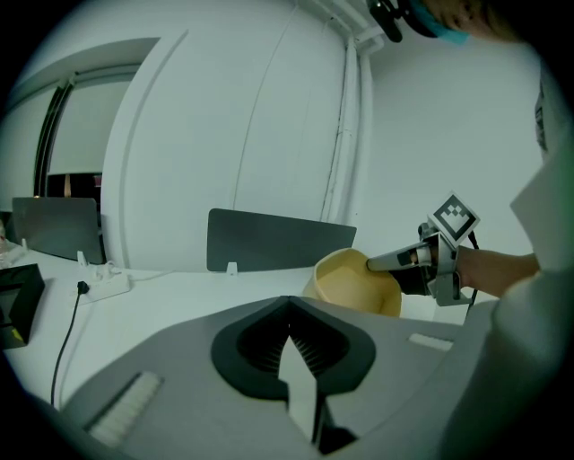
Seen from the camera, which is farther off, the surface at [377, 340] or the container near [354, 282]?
The container near [354, 282] is more distant.
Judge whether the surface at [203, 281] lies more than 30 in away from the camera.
No.
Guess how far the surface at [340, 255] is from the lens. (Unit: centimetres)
I'd say 22.7 cm.
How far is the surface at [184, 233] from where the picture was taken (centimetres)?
46.9 cm, roughly.
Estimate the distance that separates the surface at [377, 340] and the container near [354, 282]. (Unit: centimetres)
~22.8 cm
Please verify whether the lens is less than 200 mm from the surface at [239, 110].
No.
